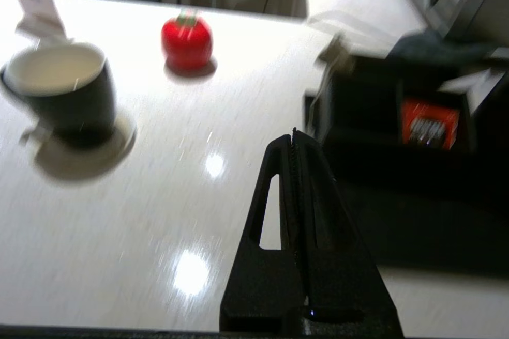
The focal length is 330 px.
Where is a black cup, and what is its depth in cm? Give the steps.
Pixel: (55, 79)
Edge pixels: (51, 45), (62, 140)
Size in pixels = √((62 - 51)² + (140 - 45)²) = 96 px
True size ≈ 10.2 cm
Distance = focal length × true size / size in pixels = 330 × 10.2 / 96 = 35.1 cm
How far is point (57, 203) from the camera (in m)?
0.332
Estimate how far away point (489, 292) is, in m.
0.296
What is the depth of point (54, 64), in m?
0.352
